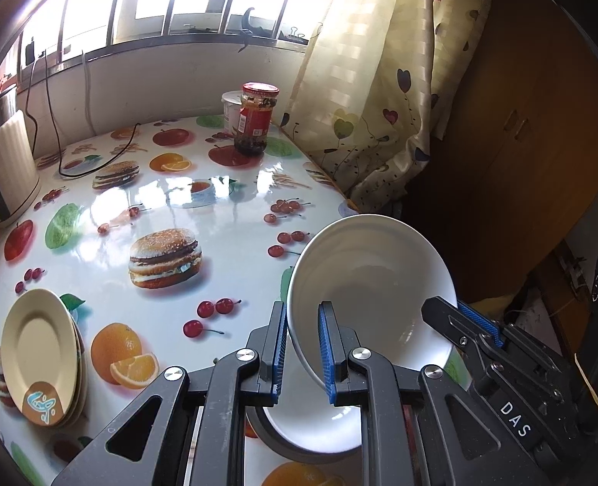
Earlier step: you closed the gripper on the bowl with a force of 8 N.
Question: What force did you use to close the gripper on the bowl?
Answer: 8 N

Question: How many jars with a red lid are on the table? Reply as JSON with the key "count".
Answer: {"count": 1}

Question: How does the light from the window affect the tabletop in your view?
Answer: It makes bright, glossy reflections on the tabletop.

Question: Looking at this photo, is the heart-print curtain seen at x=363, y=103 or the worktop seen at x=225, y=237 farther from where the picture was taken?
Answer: heart-print curtain

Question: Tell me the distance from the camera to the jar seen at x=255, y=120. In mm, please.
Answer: 375

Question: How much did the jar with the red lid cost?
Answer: Can't tell from the photo.

